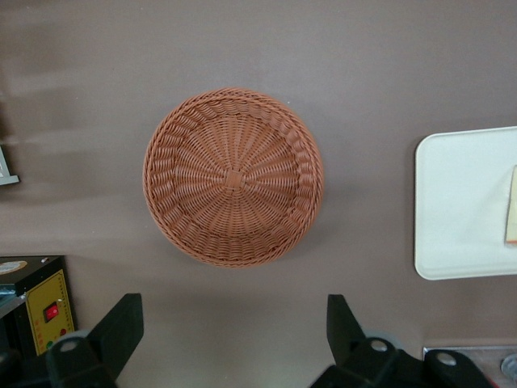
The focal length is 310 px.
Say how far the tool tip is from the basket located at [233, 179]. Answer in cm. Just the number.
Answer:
39
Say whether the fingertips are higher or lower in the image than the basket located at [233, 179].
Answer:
lower
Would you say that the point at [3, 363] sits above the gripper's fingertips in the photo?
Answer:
no
